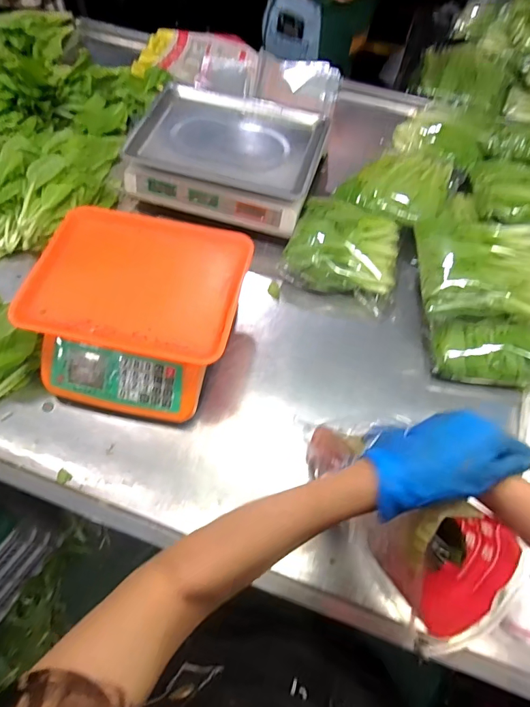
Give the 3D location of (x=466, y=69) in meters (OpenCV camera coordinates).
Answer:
(0.486, -0.685, 1.036)

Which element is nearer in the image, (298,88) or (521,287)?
(521,287)

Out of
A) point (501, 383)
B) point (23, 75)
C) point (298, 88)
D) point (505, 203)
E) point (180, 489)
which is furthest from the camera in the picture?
point (298, 88)

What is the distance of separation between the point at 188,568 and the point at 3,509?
87.3cm

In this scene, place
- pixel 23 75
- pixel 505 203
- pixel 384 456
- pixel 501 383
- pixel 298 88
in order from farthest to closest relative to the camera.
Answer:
1. pixel 298 88
2. pixel 23 75
3. pixel 505 203
4. pixel 501 383
5. pixel 384 456

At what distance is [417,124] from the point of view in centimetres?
94.9

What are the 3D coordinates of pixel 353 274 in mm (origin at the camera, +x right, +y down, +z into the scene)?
(148, -132, 714)

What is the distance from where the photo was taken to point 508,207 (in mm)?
723

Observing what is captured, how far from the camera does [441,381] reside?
2.276 feet

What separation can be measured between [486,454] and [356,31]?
1.312m

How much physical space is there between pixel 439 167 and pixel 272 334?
19.34 inches

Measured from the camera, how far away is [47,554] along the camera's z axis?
4.164ft

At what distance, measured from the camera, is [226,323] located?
1.918 feet

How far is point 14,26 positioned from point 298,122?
0.792 metres

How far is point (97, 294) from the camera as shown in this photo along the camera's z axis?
616 millimetres

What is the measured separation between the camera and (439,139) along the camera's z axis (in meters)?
0.915

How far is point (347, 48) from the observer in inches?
47.72

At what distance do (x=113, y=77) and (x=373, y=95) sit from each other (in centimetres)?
62.0

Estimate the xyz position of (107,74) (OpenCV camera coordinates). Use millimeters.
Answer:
(-371, -657, 1011)

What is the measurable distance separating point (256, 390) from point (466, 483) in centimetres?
39.6

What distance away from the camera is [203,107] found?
0.835 m

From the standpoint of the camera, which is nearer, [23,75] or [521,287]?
[521,287]
